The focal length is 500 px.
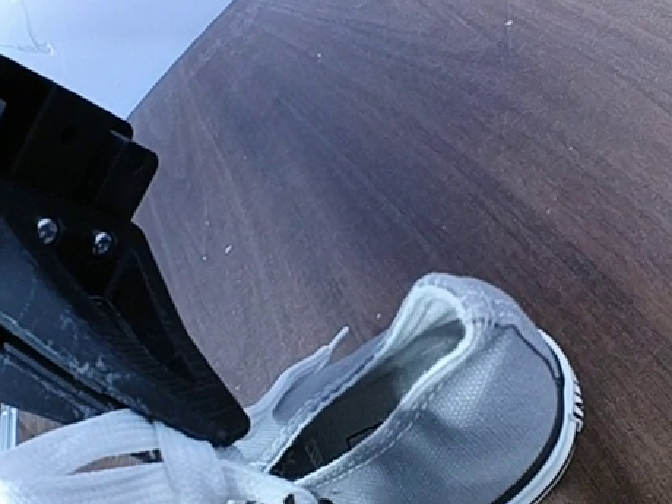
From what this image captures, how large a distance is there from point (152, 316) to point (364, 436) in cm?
6.1

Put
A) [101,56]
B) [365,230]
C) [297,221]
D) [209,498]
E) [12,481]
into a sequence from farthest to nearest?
1. [101,56]
2. [297,221]
3. [365,230]
4. [209,498]
5. [12,481]

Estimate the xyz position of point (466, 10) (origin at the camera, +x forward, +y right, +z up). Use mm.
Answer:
(254, 77, 137)

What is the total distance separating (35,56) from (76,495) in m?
0.618

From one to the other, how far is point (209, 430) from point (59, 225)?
6.1 cm

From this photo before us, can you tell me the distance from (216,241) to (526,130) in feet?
0.620

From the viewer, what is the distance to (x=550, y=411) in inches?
4.33

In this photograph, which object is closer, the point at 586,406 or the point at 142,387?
the point at 142,387

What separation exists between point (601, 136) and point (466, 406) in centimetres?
12.9

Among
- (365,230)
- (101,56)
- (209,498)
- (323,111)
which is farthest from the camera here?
(101,56)

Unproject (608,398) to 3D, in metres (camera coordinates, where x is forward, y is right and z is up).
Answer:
(0.130, 0.083, -0.043)

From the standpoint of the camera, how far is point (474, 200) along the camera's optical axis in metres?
0.196

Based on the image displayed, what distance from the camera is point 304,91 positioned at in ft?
1.041

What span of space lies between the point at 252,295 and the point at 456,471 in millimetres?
168

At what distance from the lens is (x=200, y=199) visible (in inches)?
13.20

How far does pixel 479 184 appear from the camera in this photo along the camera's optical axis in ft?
0.646

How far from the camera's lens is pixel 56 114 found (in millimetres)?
112

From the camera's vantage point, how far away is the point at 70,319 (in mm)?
87

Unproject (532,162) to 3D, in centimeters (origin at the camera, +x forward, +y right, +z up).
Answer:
(18.6, 7.9, 3.5)

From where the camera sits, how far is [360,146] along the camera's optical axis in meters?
0.255

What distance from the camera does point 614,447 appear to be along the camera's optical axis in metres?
0.122

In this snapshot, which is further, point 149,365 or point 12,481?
point 149,365
